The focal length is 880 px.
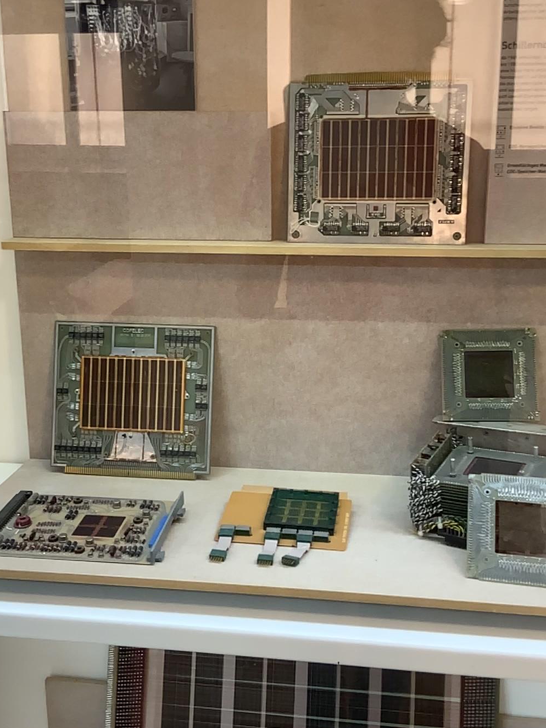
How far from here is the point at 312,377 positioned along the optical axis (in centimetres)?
103

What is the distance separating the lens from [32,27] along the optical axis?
1020 mm

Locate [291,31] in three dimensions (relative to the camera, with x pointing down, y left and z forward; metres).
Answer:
(-0.39, -0.02, 1.01)

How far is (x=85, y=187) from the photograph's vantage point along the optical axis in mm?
1046

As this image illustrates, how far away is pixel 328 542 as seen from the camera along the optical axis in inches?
34.2

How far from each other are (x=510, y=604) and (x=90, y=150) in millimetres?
665

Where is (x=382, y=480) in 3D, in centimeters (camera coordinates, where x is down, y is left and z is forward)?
(14, -13, 104)

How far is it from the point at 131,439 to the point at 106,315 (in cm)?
14

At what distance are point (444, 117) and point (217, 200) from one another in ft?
0.89

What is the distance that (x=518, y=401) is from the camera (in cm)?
95

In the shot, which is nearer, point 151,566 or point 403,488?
point 151,566

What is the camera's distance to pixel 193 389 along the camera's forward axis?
102 centimetres

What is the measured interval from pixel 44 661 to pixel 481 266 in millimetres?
839

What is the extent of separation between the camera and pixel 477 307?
0.94 meters

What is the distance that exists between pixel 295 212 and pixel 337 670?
2.10 feet

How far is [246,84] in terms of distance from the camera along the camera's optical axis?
101 centimetres

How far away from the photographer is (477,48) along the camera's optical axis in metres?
0.91

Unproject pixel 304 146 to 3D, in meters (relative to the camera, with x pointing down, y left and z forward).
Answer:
(-0.23, -0.03, 0.92)

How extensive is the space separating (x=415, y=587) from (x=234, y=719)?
506 millimetres
